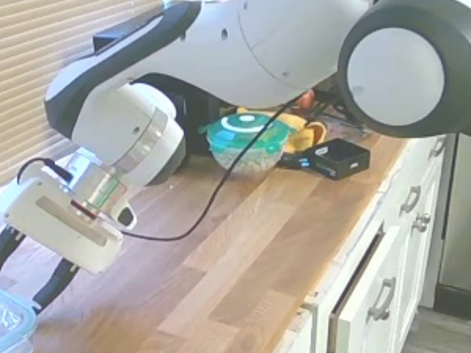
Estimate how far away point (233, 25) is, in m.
0.566
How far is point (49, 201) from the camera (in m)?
0.794
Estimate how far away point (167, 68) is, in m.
0.616
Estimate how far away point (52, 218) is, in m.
0.804
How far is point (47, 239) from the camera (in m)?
0.810
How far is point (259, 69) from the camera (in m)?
0.560
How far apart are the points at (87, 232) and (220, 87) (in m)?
0.342
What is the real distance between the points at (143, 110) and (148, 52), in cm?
12.3
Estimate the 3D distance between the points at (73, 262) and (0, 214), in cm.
14.2
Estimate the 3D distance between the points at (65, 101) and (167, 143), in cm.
12.8
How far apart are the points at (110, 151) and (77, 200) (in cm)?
11.9
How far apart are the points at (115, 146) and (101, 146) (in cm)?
1.7
